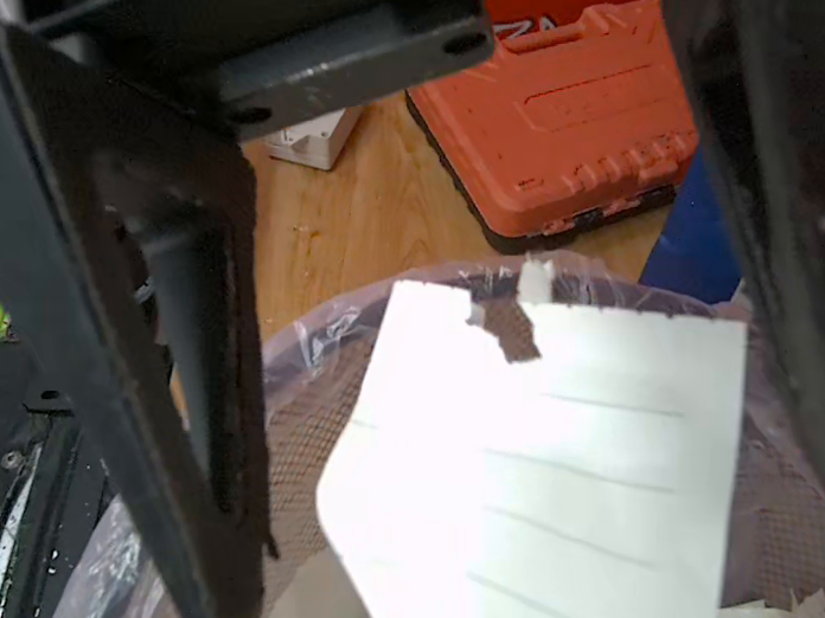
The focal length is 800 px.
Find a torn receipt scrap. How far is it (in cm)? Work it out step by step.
Pixel: (522, 502)
Endpoints: (334, 550), (720, 590)
Span in pixels = sqrt((720 - 334)^2 + (590 - 550)^2) = 388 px
Physical span ≈ 4.5 cm
Depth = focal length * physical span / span in pixels = 800 * 4.5 / 388 = 9.3 cm
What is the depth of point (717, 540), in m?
0.089
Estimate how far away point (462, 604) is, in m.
0.088
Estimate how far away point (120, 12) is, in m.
0.111
